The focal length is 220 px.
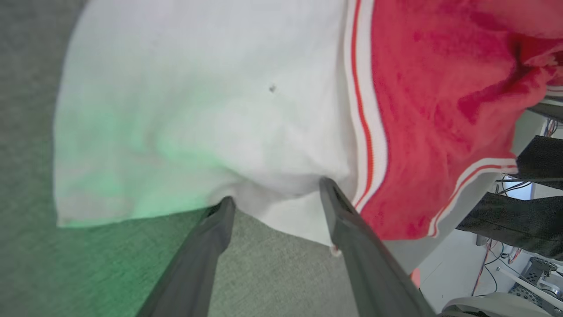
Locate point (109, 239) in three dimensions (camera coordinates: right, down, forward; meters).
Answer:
(-0.065, 0.033, 0.081)

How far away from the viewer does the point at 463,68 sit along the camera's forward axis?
0.457 feet

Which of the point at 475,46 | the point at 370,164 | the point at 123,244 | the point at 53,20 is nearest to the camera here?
the point at 53,20

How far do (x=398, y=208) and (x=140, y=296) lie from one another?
0.503 ft

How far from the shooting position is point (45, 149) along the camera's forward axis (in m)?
0.066

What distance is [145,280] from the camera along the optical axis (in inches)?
3.51

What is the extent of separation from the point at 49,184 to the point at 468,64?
22.6 centimetres

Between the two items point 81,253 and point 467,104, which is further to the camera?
point 467,104

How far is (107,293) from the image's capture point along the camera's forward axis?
8.4cm

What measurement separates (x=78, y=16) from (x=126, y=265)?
0.090 meters

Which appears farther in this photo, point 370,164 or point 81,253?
point 370,164

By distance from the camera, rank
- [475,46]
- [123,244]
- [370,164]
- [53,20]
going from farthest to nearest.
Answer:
[475,46] > [370,164] > [123,244] > [53,20]

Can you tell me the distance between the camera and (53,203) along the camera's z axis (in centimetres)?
7.0

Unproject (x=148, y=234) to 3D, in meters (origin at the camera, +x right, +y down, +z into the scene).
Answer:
(-0.053, 0.033, 0.086)

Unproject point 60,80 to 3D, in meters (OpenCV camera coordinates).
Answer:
(-0.068, -0.022, 0.064)

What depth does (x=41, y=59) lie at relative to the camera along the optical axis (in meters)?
0.062

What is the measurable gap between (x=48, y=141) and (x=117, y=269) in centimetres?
5.4

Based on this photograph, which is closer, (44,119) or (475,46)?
(44,119)

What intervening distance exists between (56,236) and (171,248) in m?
0.040

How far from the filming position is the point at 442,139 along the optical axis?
148 millimetres

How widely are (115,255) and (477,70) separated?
0.229m

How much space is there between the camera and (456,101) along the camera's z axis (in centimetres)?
14.8

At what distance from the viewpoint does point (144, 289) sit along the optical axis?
9.0 cm
